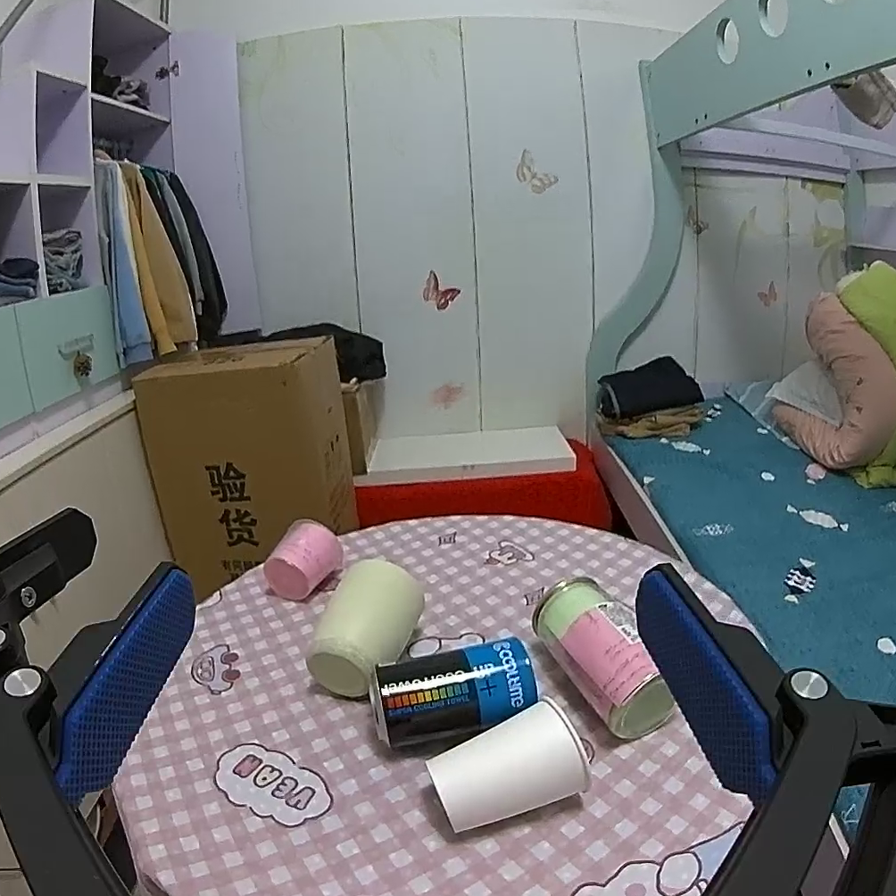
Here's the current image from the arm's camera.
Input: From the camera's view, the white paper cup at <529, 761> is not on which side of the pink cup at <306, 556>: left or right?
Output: left
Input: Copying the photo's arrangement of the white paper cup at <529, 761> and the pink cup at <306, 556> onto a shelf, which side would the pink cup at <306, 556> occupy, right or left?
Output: left
